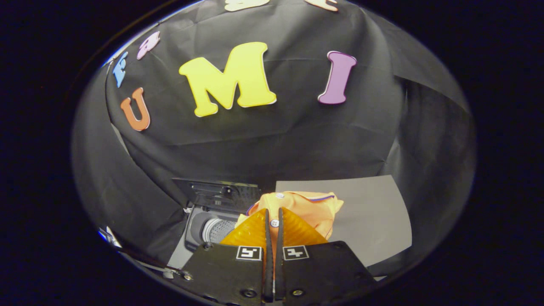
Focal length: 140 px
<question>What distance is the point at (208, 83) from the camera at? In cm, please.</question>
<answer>42.2</answer>
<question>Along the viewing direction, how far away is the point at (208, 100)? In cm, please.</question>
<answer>48.1</answer>
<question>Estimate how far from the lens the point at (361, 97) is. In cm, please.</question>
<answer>46.0</answer>
